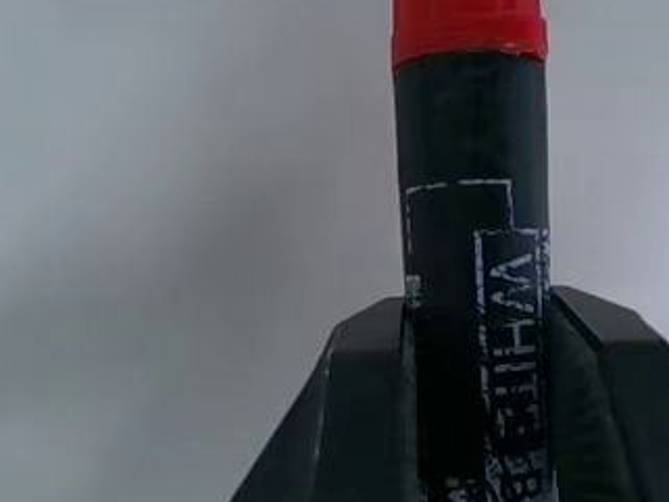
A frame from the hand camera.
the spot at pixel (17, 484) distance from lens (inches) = 4.3
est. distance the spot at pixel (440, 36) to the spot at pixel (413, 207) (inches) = 0.7
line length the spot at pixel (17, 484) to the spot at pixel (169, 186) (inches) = 1.7
